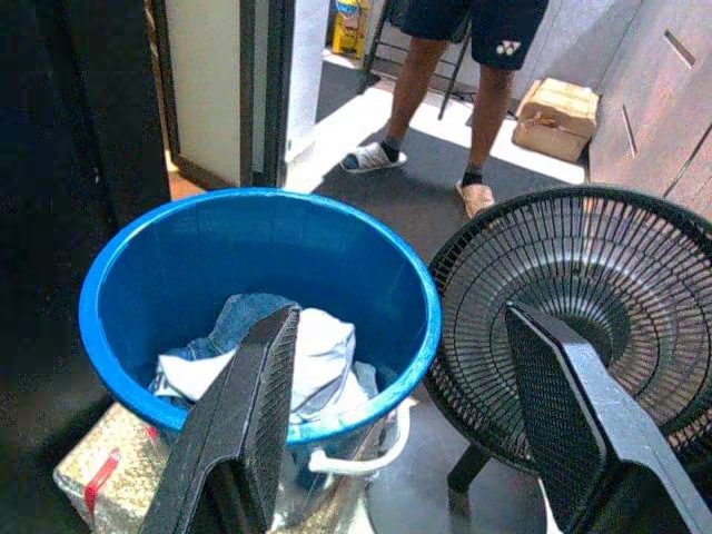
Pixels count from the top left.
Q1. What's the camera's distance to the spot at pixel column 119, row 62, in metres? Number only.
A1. 0.464

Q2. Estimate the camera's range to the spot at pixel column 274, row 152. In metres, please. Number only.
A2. 1.340

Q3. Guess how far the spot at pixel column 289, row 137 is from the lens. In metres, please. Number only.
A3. 1.378

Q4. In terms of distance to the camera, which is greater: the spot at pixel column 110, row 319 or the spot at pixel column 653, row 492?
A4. spot at pixel column 110, row 319

